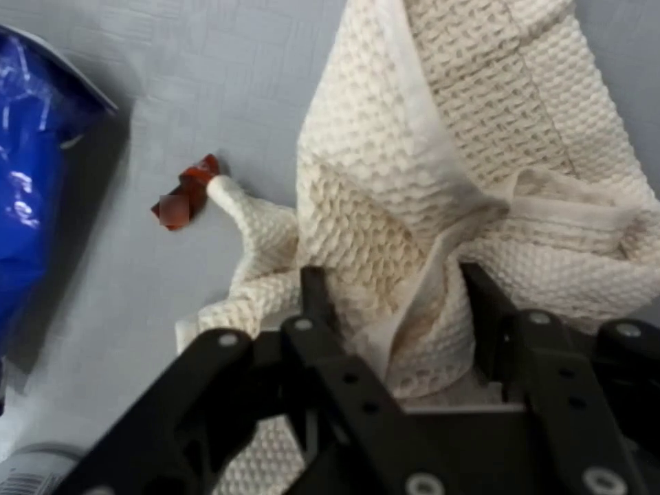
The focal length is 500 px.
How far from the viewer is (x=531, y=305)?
15.2 centimetres

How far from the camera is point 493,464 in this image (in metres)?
0.087

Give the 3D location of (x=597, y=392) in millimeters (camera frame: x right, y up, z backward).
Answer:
(49, -27, -97)

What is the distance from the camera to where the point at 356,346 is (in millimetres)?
147

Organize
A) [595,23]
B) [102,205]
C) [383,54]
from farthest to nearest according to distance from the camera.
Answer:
[102,205] > [595,23] > [383,54]

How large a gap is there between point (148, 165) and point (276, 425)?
0.308 ft

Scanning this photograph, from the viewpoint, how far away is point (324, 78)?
5.52 inches

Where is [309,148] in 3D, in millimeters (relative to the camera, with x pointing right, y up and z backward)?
(-6, 28, -143)

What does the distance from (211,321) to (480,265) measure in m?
0.086

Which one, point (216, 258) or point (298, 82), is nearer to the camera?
point (298, 82)

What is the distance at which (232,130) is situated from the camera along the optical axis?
6.30 inches

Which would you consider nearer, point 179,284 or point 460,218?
point 460,218

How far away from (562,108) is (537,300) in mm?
56

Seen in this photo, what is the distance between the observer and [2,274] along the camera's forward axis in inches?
5.96

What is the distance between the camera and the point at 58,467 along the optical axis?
0.672 feet

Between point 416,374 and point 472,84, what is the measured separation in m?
0.084

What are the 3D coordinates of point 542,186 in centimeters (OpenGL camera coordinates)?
(6.2, 1.8, -15.2)

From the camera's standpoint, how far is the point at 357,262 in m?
0.150

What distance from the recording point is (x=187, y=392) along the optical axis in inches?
3.88

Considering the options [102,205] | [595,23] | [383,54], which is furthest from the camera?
[102,205]

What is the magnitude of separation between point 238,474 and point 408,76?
125mm

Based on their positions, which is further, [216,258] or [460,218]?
[216,258]
